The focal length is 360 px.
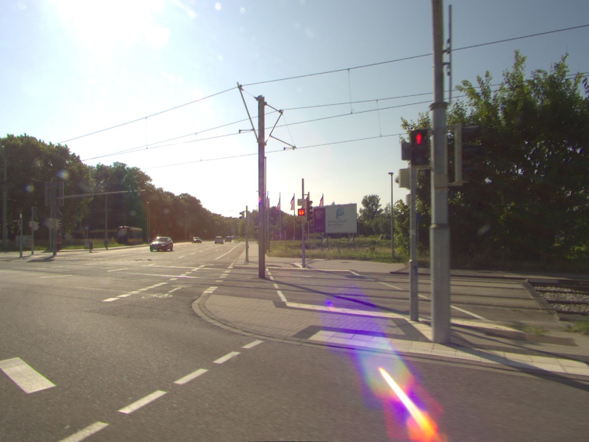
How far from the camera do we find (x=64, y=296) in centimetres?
956

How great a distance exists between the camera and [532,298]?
389 inches

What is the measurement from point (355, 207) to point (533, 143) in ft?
112

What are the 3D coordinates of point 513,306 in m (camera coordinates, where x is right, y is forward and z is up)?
(5.25, 8.77, -1.98)

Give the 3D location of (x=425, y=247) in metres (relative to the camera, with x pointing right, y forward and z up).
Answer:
(7.88, 21.99, -1.53)

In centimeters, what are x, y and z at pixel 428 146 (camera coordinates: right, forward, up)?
(203, 555, 108)

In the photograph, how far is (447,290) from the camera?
17.8 feet

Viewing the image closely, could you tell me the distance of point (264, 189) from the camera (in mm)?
14994

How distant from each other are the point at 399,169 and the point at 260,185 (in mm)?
8242

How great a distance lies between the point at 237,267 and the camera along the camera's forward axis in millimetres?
19561

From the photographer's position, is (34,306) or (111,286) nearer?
(34,306)

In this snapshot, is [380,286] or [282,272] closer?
[380,286]

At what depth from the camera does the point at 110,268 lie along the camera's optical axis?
19429 millimetres

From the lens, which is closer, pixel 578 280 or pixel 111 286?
pixel 111 286

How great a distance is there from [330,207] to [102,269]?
39.2 meters

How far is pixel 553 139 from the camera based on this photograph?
17821 millimetres

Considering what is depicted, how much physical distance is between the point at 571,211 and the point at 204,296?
1948 centimetres

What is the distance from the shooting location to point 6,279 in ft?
45.6

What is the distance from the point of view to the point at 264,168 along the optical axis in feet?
49.5

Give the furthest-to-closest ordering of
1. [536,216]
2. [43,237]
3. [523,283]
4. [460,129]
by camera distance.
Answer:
[43,237] > [536,216] > [523,283] > [460,129]

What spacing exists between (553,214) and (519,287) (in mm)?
9183

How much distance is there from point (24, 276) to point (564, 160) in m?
27.4

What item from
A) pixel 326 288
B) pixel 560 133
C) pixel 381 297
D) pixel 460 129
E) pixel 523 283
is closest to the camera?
pixel 460 129
